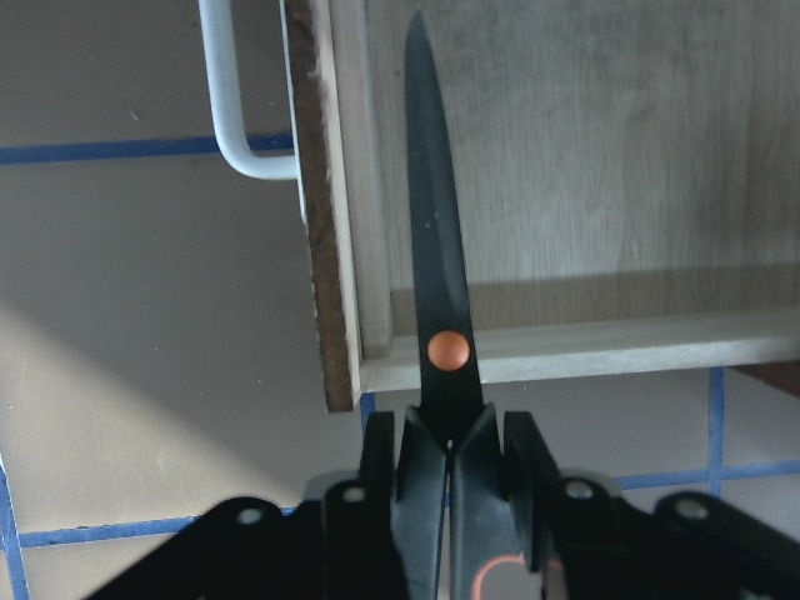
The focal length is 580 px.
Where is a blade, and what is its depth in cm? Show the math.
Location: (451, 406)
Edge pixels: (433, 58), (453, 441)
Span in pixels = sqrt((453 - 433)^2 + (441 - 58)^2) = 384 px
Real span ≈ 9.3 cm
Depth = focal length * real span / span in pixels = 580 * 9.3 / 384 = 14.0 cm
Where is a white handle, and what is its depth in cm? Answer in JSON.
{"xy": [273, 165], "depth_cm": 21.0}
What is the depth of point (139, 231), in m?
0.351
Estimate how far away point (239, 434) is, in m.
0.374
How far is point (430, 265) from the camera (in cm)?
14.0
